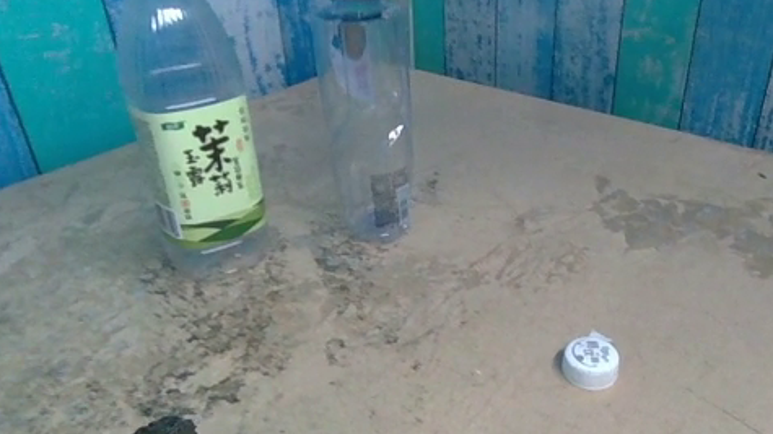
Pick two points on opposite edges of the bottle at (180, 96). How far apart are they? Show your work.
True size ≈ 6.1 cm
Opposite edges: (130, 110), (242, 81)
Size in pixels = √((242 - 130)² + (110 - 81)²) = 116 px
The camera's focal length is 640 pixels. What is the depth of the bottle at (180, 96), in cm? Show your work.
Distance from the camera = focal length · true size / size in pixels = 640 · 6.1 / 116 = 33.7 cm
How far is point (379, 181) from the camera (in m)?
0.423
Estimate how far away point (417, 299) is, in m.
0.398
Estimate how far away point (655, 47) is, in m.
0.689
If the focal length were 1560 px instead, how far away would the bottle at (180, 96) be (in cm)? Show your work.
Distance from the camera = focal length · true size / size in pixels = 1560 · 6.1 / 116 = 82.0 cm
